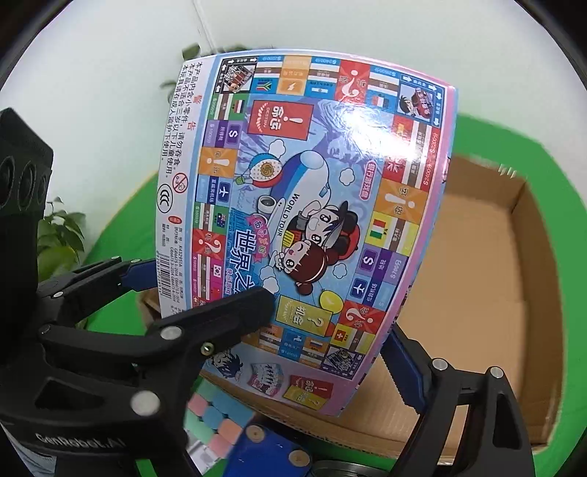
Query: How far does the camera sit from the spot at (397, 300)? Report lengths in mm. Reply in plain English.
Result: The distance from the camera to the spot at (397, 300) is 80 mm.
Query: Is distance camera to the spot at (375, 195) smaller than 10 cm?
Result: Yes
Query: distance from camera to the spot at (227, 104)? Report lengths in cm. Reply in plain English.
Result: From the viewpoint of this photo, the spot at (227, 104) is 7.3 cm away.
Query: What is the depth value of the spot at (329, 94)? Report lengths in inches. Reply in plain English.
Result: Along the camera's viewing axis, the spot at (329, 94) is 2.5 in out.
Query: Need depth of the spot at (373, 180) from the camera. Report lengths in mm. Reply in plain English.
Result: From the viewpoint of this photo, the spot at (373, 180) is 70 mm away.
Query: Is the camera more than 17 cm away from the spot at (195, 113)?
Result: No
